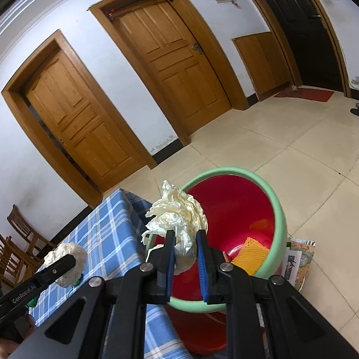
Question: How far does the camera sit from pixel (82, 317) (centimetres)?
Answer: 4.0cm

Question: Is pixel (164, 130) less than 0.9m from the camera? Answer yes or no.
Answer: no

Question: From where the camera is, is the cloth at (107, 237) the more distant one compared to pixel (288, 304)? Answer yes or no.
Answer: yes

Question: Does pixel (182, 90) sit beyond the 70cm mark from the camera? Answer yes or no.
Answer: yes

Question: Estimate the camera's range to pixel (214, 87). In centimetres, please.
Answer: 189.7cm

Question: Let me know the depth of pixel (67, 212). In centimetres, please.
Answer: 182.0cm

